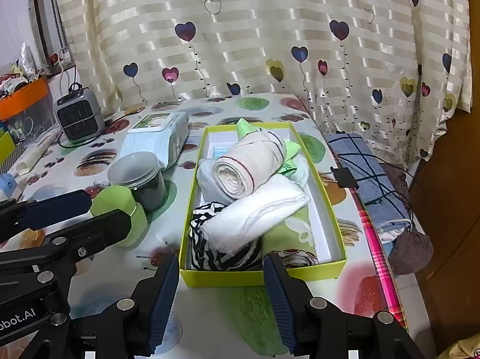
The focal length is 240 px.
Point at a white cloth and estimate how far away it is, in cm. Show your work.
Location: (247, 218)
Endpoints: (243, 198), (266, 231)
Size in pixels = sqrt((266 - 243)**2 + (231 - 198)**2) = 40 px
Actual size ~ 3.6 cm
Distance from the camera = focal length * actual size / size in pixels = 240 * 3.6 / 40 = 21.6 cm
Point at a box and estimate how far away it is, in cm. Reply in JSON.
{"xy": [217, 136], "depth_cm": 40.1}
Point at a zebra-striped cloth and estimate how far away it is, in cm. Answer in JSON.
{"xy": [206, 258], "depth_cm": 20.2}
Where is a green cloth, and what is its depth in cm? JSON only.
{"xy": [291, 237], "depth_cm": 19.8}
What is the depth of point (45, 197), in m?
0.362
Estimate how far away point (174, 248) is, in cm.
25.5
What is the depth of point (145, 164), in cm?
28.1
